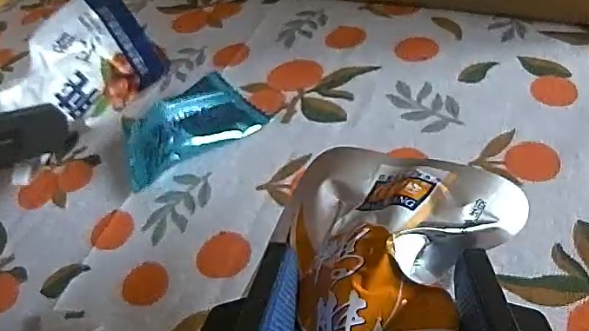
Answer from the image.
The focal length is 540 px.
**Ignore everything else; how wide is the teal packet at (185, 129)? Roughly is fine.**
Maybe 1 inch.

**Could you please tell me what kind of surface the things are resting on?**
A white cloth with an orange-fruit-and-leaf print

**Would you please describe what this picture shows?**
A gripper's two jaws are around a silver-and-orange pouch, with a shiny teal packet, a white-and-blue packet and part of a dark object farther back on a fruit-patterned cloth.

